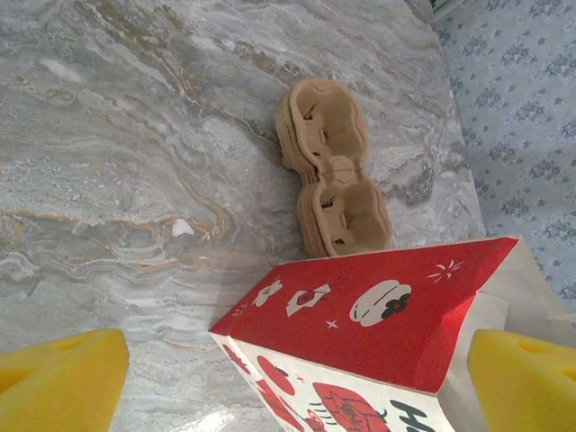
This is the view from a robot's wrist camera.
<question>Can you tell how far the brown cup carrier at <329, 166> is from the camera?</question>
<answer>38.7 centimetres</answer>
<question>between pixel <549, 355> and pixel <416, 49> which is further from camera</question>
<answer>pixel <416, 49></answer>
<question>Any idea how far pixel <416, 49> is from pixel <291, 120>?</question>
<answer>43.0 centimetres</answer>
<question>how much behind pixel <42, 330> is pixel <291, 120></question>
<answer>9.4 centimetres</answer>
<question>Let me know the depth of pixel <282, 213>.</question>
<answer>42.6 centimetres</answer>
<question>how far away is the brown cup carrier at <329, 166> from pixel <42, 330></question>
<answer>30.1 centimetres</answer>
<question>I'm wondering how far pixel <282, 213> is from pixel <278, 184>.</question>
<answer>3.5 centimetres</answer>
